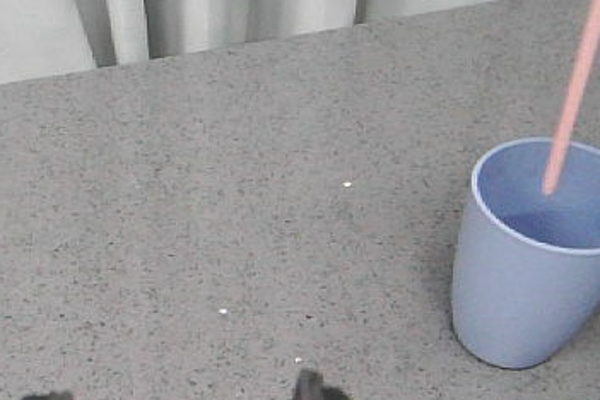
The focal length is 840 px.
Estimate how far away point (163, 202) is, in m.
0.55
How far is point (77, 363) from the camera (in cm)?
45.9
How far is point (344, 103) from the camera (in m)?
0.61
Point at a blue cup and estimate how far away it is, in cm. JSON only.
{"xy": [539, 260], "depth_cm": 36.9}
